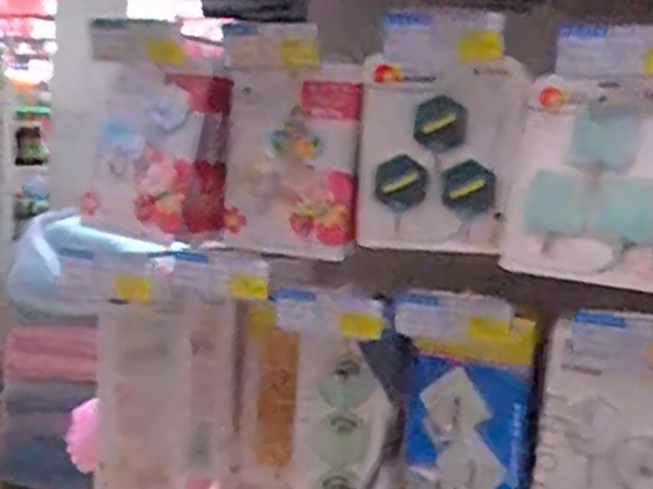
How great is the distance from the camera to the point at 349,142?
0.735 meters

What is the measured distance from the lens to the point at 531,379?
72.4 centimetres

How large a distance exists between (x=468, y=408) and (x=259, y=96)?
34.9cm

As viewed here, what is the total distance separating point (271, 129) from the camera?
759mm

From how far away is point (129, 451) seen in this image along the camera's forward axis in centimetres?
87.8

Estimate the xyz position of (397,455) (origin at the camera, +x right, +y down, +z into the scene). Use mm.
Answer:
(72, 212, 811)

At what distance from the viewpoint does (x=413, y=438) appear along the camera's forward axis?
786mm

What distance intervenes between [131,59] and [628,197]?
460 millimetres

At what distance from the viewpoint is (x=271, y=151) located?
0.770 meters

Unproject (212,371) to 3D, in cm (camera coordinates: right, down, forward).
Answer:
(-12.2, 13.6, 86.4)

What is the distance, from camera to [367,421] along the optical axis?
0.804 meters

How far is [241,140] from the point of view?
0.766 metres

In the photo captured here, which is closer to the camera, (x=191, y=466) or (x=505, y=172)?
(x=505, y=172)

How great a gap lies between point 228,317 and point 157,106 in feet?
0.746

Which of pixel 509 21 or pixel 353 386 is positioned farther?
pixel 353 386

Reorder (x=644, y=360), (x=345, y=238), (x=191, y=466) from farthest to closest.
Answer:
(x=191, y=466) → (x=345, y=238) → (x=644, y=360)

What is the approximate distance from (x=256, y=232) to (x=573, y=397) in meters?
0.330

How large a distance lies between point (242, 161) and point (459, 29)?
0.783 ft

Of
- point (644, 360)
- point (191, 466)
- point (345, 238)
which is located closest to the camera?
point (644, 360)

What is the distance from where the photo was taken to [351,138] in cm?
73.3

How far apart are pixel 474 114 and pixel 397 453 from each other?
0.346 meters

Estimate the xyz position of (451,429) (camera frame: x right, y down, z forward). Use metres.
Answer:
(0.119, 0.176, 0.765)
